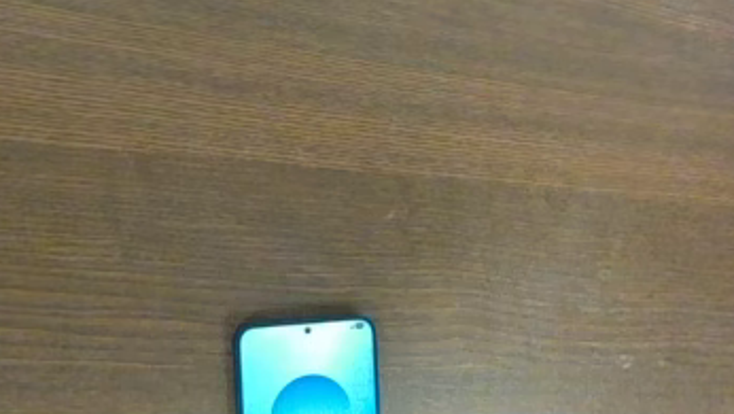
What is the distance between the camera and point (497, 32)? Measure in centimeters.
I'd say 42.8 cm.
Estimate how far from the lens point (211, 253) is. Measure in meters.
I'd say 0.339 m.
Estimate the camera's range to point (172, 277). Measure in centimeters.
32.9 cm, roughly.
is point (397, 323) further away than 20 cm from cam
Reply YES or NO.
YES
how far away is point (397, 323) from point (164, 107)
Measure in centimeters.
About 17.0 cm.
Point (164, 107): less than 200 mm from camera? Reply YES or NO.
NO
